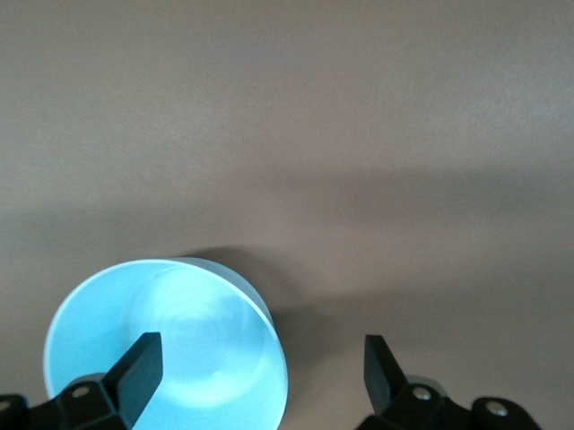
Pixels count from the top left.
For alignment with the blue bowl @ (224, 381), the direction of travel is left.
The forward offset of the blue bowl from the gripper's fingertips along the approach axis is 38 mm.
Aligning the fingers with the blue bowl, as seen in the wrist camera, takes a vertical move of 44 mm down.
